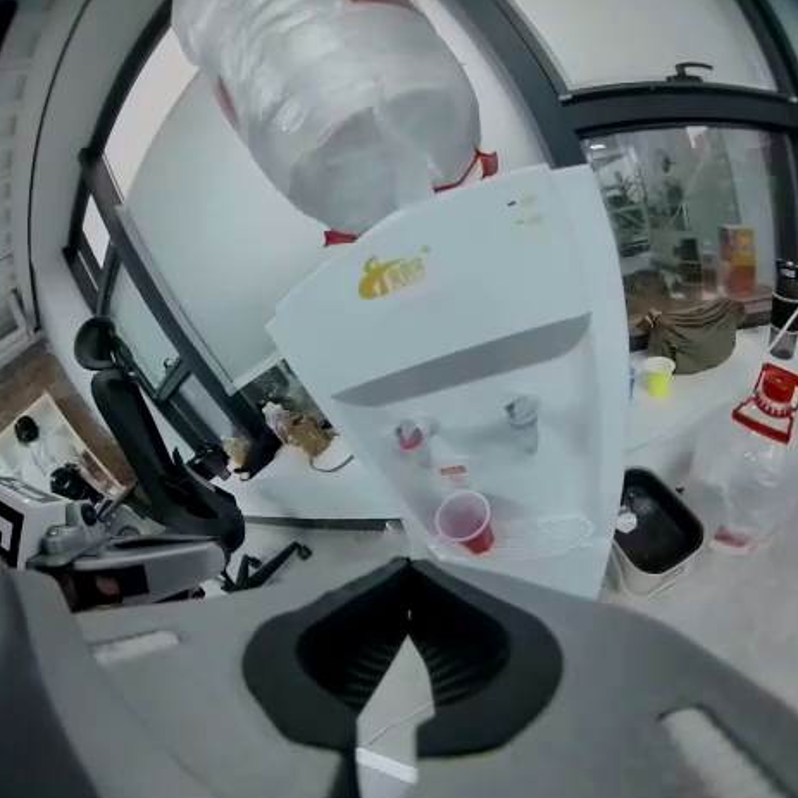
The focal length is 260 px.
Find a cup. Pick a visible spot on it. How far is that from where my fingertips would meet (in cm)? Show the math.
Where the fingertips would meet: pixel (388, 556), depth ≈ 10.7 cm
Cup: pixel (462, 521), depth ≈ 34.7 cm
Ahead = object depth - fingertip depth = 34.7 - 10.7 = 24.0 cm
Right of the fingertips ≈ 8.8 cm
Down from the fingertips ≈ 6.9 cm
Total distance = √(ahead² + right² + down²) = √(24.0² + 8.8² + 6.9²) = 26.5 cm
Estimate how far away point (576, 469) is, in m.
0.266
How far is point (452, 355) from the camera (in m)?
0.203
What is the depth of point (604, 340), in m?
0.160
